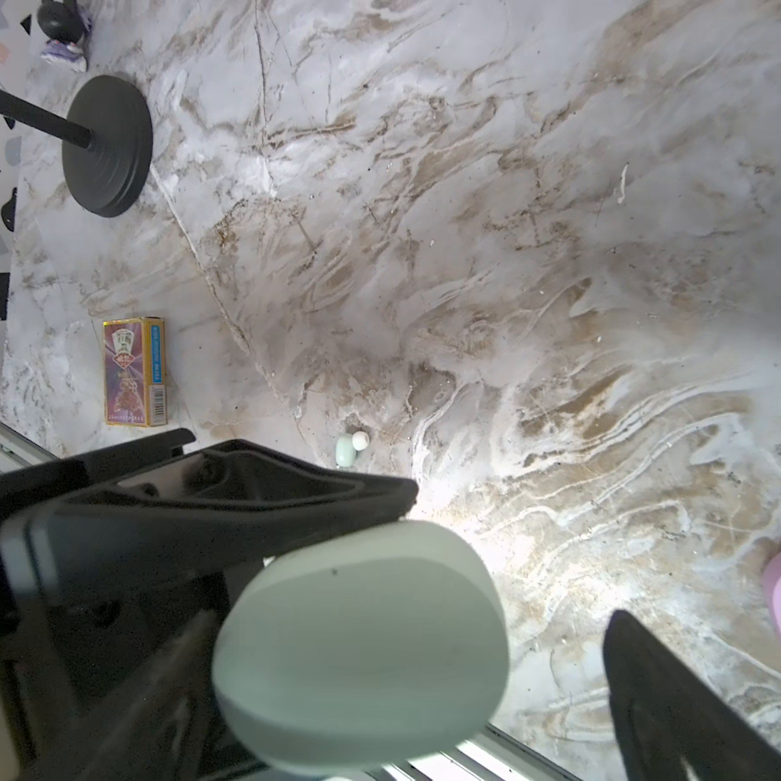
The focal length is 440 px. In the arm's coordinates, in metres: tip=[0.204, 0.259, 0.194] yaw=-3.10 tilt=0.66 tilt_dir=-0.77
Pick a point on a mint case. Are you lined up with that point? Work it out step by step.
Mint case: pixel (365, 649)
Going straight down, the gripper lands at: (407, 636)
Error right in the image ≈ -0.002 m
Error up in the image ≈ 0.003 m
Image right, in the arm's axes = (cos(yaw), sin(yaw)) = (cos(-3.10), sin(-3.10)) = (-0.999, -0.042)
Image up, in the arm's axes = (-sin(yaw), cos(yaw)) = (0.042, -0.999)
Move = error right * image right + error up * image up = -0.002 * (-0.999, -0.042) + 0.003 * (0.042, -0.999) = (0.002, -0.003) m
New position = tip + move = (0.204, 0.259) + (0.002, -0.003) = (0.206, 0.256) m
Distance to move = sqrt(0.002^2 + (-0.003)^2) = 0.004 m
Lined up (within 0.02 m)? 0.004 < 0.02, so yes
